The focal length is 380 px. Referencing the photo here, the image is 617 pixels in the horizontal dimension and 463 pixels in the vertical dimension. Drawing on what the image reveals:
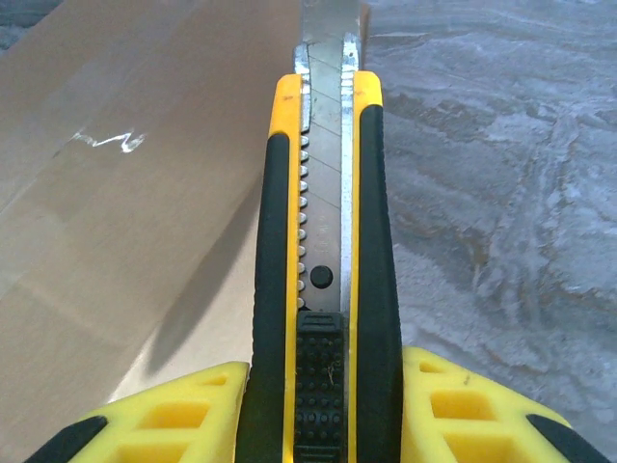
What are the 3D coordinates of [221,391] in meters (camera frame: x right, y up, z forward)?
(-0.017, -0.031, 0.073)

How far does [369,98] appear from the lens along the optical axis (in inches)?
3.73

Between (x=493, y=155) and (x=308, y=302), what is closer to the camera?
(x=308, y=302)

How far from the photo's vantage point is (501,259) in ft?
0.89

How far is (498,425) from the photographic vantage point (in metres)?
0.06

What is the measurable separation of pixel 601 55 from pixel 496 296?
26.8 cm

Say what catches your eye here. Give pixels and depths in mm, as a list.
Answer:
- knife (323, 251): 89 mm

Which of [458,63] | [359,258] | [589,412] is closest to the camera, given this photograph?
[359,258]

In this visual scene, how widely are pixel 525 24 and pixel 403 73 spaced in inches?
5.53

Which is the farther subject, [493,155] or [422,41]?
[422,41]

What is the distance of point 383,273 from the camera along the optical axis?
0.08 metres

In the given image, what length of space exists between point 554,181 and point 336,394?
0.29 m

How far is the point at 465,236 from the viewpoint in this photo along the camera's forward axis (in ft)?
0.92

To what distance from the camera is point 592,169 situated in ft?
0.97

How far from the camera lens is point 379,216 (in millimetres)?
85

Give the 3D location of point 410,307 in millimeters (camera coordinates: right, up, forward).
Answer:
(70, -52, 262)

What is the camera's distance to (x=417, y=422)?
62 millimetres
